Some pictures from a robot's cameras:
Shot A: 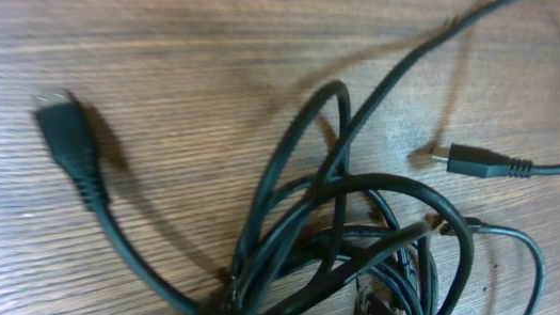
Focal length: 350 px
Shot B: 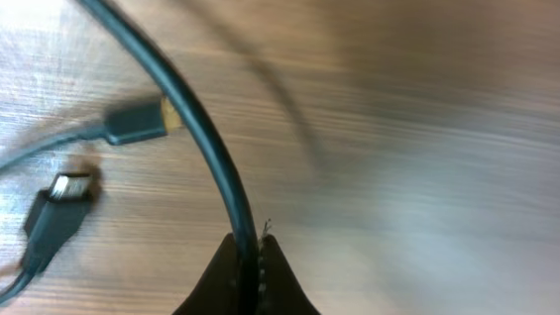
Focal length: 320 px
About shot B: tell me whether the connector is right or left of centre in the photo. Left.
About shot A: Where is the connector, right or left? Left.
